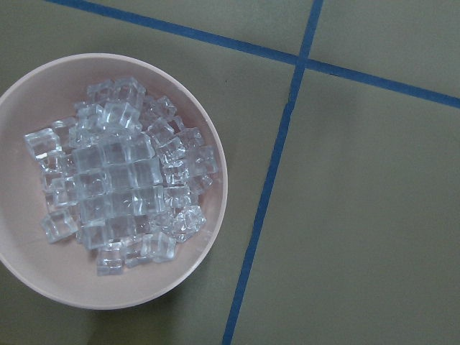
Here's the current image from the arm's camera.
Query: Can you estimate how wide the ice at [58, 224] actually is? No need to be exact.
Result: 1 in.
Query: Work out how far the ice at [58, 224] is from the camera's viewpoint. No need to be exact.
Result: 12 in.
